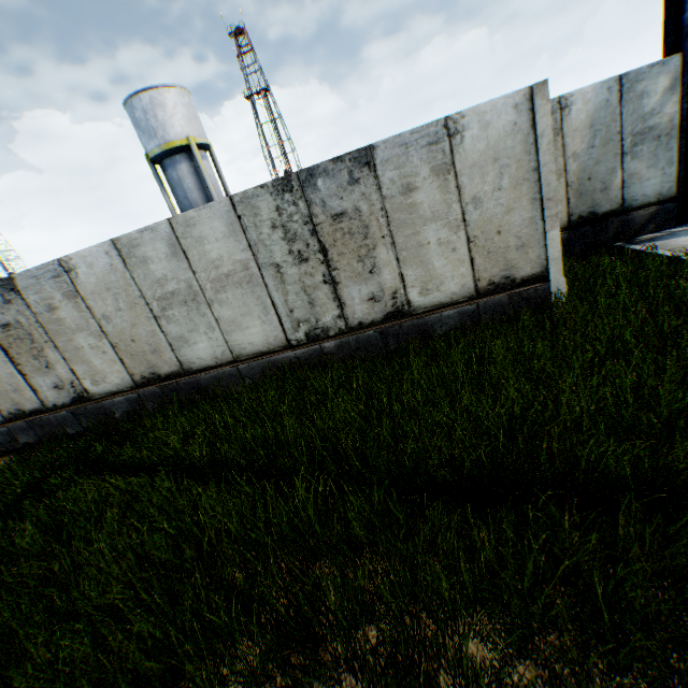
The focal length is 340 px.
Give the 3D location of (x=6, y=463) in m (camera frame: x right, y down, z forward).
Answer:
(-7.62, 2.71, 7.77)

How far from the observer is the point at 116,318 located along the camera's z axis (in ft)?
22.8

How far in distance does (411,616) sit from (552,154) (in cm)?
625

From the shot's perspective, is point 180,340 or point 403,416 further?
point 180,340

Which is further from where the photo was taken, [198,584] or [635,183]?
[635,183]

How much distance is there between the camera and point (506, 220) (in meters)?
5.71

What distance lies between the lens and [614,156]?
8016mm

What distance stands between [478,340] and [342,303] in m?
2.50

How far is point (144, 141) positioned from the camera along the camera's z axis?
21656 mm

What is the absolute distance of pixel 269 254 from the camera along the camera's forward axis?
622 cm

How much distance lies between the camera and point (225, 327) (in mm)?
6852

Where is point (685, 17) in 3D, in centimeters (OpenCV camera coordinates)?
(693, -662, 698)

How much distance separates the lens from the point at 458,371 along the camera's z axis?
5.11m

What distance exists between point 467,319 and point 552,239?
1873 mm

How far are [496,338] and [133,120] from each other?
2593 cm

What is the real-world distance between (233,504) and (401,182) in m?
5.30

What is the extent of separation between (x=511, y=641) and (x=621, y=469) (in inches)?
65.8

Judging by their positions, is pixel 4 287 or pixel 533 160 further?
pixel 4 287

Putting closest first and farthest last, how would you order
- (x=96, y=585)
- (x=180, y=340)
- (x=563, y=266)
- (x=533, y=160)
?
(x=96, y=585)
(x=533, y=160)
(x=180, y=340)
(x=563, y=266)

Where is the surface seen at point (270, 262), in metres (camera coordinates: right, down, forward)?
(-1.34, -1.48, 6.28)

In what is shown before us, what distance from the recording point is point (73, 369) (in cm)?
752

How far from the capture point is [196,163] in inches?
888

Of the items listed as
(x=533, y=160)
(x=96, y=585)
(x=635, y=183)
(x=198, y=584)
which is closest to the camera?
(x=198, y=584)
